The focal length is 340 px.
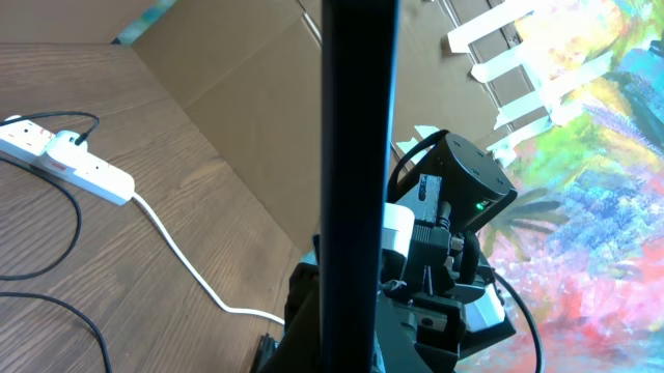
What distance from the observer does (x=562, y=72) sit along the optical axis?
0.879 meters

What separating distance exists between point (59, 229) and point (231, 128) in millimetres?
548

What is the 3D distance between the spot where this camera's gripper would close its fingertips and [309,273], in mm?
109

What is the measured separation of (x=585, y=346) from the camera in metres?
1.231

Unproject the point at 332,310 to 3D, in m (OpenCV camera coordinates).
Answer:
(0.000, 0.022, 0.060)

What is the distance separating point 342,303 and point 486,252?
117.8 cm

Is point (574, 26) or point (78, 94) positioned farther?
point (574, 26)

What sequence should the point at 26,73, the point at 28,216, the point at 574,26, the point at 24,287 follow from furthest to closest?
the point at 574,26, the point at 26,73, the point at 28,216, the point at 24,287

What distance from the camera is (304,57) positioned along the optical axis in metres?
0.900

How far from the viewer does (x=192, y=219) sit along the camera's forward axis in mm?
764

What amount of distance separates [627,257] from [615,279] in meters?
0.089

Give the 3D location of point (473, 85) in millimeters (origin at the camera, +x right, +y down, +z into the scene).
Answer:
(378, -275, 903)

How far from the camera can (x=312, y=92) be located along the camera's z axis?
0.934 m

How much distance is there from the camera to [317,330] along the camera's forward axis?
0.224 ft

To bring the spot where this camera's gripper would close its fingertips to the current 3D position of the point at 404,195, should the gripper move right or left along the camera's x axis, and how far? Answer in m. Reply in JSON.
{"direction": "right", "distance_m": 0.053}

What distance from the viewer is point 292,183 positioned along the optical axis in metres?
1.042

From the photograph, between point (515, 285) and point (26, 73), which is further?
point (515, 285)

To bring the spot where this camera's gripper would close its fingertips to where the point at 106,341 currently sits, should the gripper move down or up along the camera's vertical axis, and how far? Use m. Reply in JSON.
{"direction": "down", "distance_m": 0.188}

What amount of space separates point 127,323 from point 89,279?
8.8 cm

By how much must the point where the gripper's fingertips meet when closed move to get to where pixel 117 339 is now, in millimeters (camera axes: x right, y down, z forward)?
(-318, 192, 399)

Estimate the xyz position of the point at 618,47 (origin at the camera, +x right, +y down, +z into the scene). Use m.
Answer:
(0.728, -0.358, 0.850)

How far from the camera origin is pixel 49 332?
0.428m

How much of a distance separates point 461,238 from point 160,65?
963mm

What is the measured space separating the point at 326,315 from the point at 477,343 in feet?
1.539

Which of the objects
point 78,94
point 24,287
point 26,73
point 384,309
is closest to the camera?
point 384,309

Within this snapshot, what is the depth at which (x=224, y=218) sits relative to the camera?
2.848 ft

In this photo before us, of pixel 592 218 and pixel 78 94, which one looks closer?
pixel 78 94
